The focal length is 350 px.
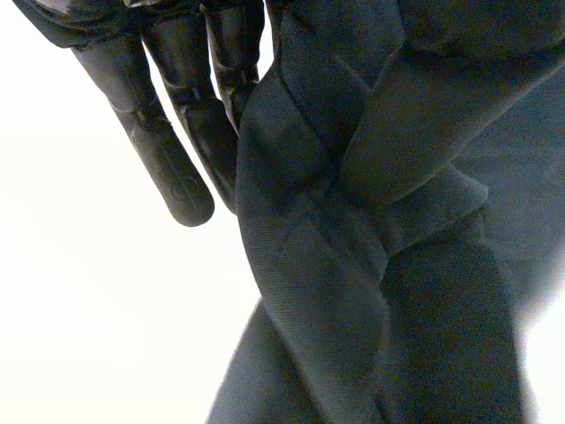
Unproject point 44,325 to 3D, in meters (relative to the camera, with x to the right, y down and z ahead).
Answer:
(-0.413, 0.191, 0.594)

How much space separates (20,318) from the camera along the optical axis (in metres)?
0.580

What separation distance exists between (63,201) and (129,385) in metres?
0.357

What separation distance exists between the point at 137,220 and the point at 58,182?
0.468ft

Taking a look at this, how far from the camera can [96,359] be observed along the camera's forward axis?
2.061 feet

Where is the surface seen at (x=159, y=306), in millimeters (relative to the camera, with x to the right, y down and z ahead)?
(-240, 176, 668)

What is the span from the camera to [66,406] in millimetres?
608

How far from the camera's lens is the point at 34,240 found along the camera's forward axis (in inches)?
22.96

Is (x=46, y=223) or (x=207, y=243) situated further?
(x=207, y=243)

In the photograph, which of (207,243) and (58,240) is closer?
(58,240)

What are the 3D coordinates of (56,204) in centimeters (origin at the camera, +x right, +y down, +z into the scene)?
(-39.1, -1.8, 59.4)

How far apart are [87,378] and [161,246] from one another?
26.6cm

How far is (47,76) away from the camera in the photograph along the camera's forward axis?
0.581m

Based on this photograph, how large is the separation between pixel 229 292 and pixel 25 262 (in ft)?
1.190

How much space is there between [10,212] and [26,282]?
0.120 m

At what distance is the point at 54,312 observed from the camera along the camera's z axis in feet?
1.964

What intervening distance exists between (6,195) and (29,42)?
0.840ft

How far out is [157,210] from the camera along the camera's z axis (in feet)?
2.164

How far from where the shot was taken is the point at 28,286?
0.582 m

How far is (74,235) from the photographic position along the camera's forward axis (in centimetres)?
60.6
